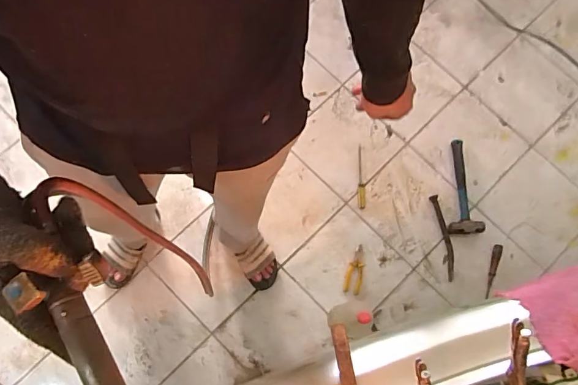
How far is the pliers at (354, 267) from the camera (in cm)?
136.7
